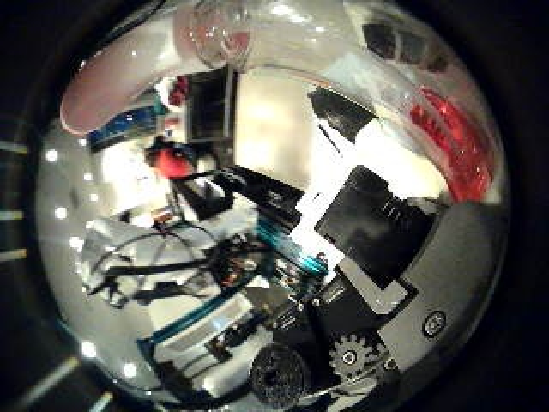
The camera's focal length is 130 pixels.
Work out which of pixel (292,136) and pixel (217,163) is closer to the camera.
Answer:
pixel (292,136)
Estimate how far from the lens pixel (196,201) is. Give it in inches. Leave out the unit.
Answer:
28.3
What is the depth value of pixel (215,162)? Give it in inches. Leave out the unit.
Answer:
73.9
